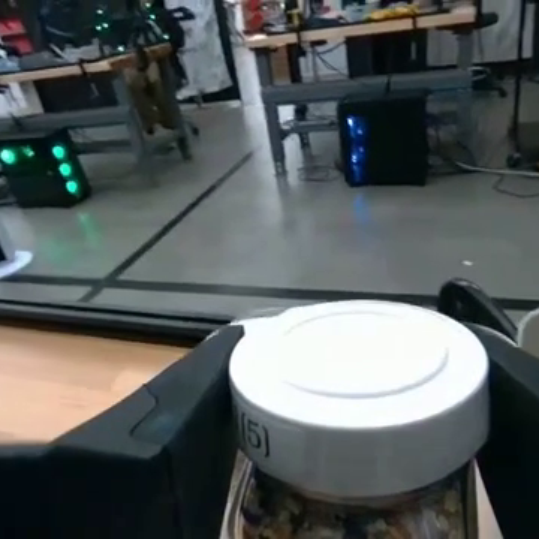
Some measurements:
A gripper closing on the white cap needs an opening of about 0.041 metres.
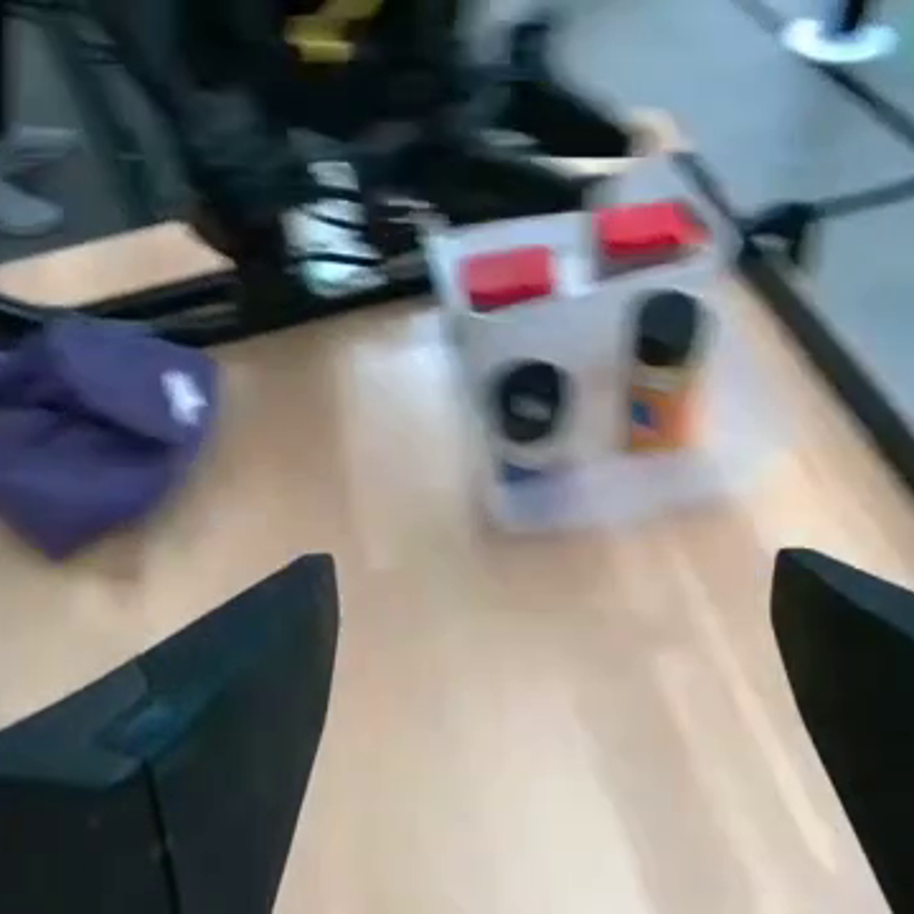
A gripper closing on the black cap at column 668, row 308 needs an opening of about 0.037 metres.
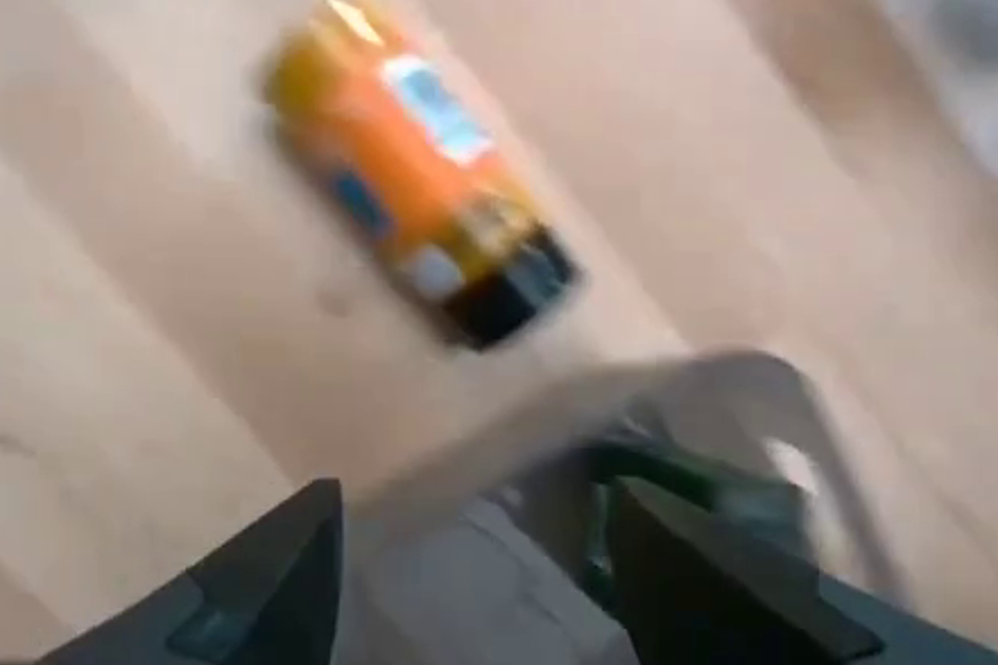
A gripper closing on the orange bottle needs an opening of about 0.047 metres.
